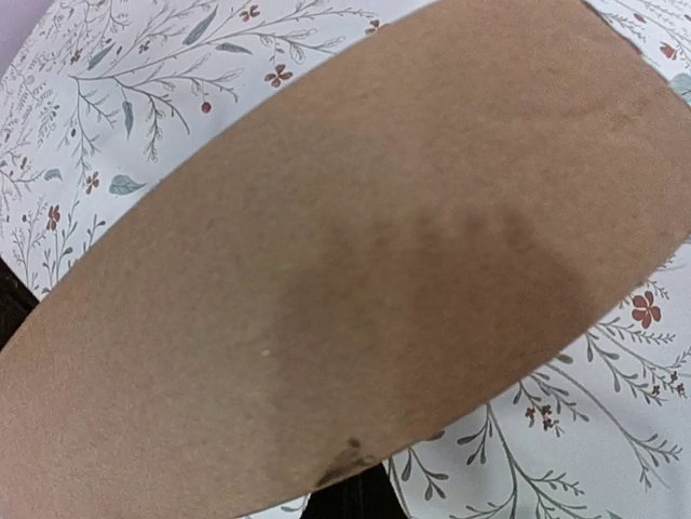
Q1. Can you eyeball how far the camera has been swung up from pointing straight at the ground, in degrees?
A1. 17

